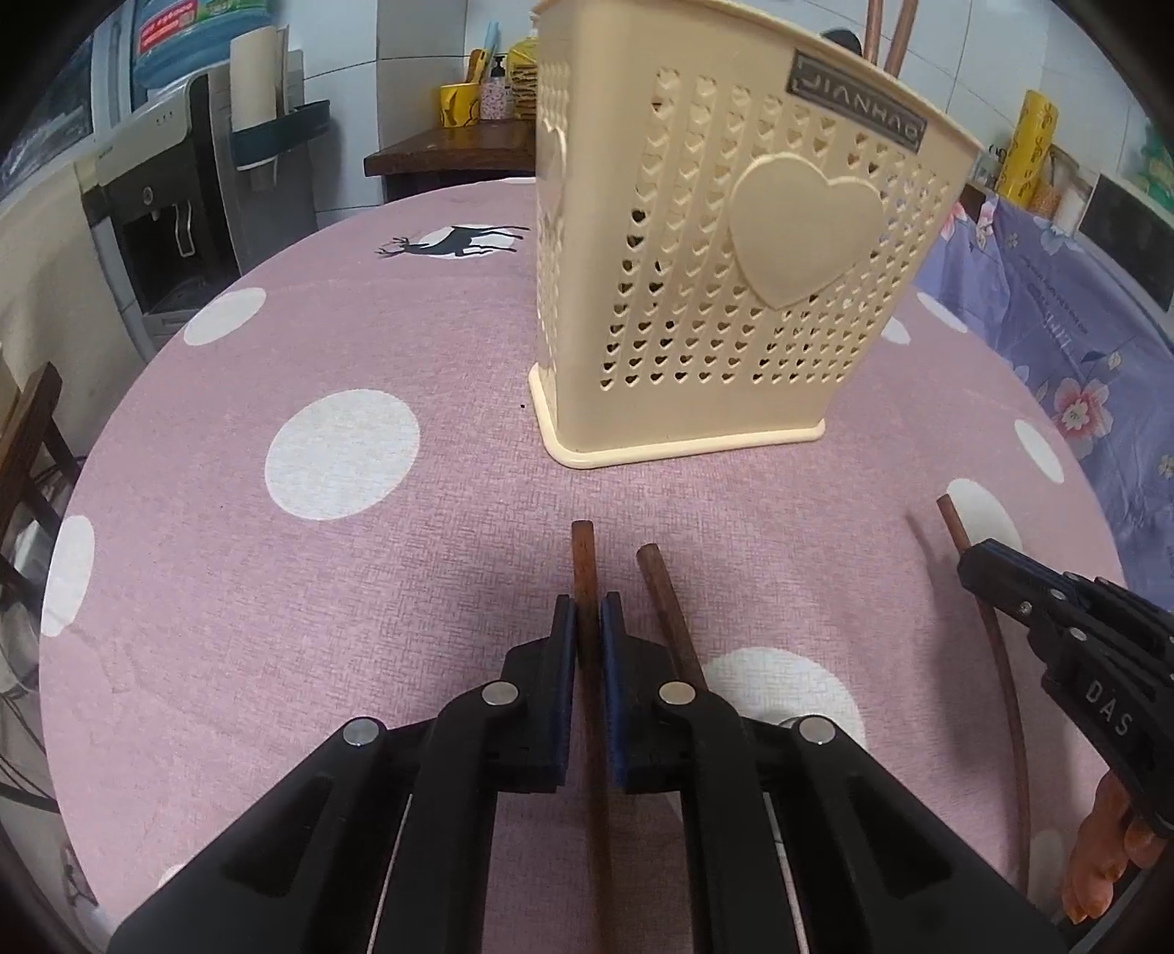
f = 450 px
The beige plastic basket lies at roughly nine centimetres from the camera.
